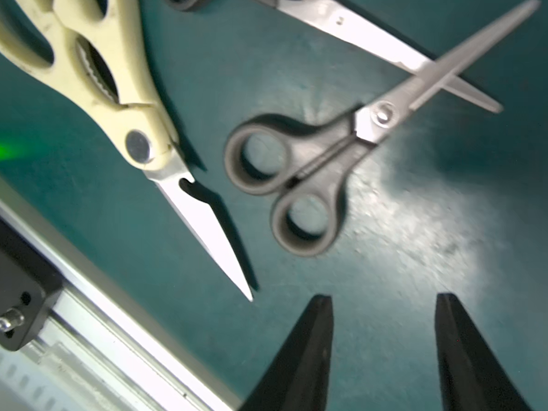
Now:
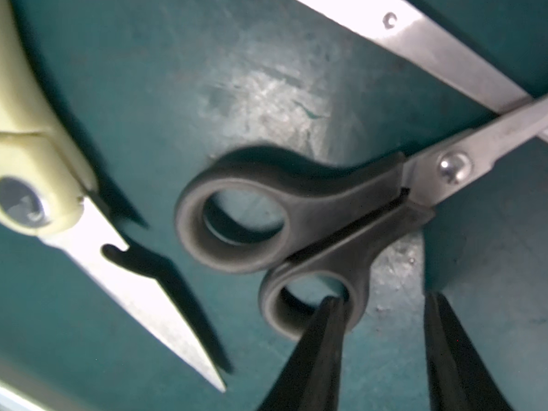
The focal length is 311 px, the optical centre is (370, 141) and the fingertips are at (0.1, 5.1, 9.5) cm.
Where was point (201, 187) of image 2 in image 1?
[238, 132]
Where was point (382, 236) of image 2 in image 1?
[346, 166]
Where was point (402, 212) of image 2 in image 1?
[357, 148]
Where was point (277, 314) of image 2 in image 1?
[282, 231]
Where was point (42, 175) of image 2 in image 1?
[151, 129]
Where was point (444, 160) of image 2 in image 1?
[378, 109]
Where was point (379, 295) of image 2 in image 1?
[355, 220]
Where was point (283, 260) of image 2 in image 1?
[285, 184]
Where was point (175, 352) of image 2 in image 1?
[220, 266]
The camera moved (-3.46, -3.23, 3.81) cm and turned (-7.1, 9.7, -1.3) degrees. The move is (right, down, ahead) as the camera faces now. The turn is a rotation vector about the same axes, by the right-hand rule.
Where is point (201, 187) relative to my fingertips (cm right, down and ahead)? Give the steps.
Same point in image 1: (238, 132)
Lens distortion: small
With the camera's turn undone = (238, 132) rotated by (7.1, -9.7, 1.3) degrees = (169, 86)
Shift in y = 86 - 187 = -101 px
Pixels from centre = 86 - 141 = -55 px
Depth = (focal length * move down - pixels from centre * move ahead) / shift = (311 * (-3.23) - (-55) * 3.81) / (-101) = (-1004.53 - (-209.55)) / (-101) = -794.98 / (-101) = 7.9 cm
Right of the camera = (x - centre x) * depth / focal length = (201 - 370) * 7.9 / 311 = -4.3 cm
Down from the camera = (y - centre y) * depth / focal length = (187 - 141) * 7.9 / 311 = 1.2 cm
From the fingertips = (right, down, depth) - fingertips = (-4.3, 1.2, 7.9) - (0.1, 5.1, 9.5) = (-4.4, -3.9, -1.6) cm
If I closed now, would that point be between the fingertips? no
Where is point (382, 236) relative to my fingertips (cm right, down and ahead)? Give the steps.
Same point in image 1: (346, 166)
Lens distortion: small
With the camera's turn undone = (346, 166) rotated by (7.1, -9.7, 1.3) degrees = (292, 126)
Shift in y = 126 - 236 = -110 px
Pixels from centre = 126 - 141 = -15 px
Depth = (focal length * move down - pixels from centre * move ahead) / shift = (311 * (-3.23) - (-15) * 3.81) / (-110) = (-1004.53 - (-57.15)) / (-110) = -947.38 / (-110) = 8.6 cm
Right of the camera ≈ 0.3 cm
Down from the camera ≈ 2.4 cm
From the fingertips = (right, down, depth) - fingertips = (0.3, 2.4, 8.6) - (0.1, 5.1, 9.5) = (0.2, -2.7, -0.9) cm
If I closed now, would that point be between the fingertips? no
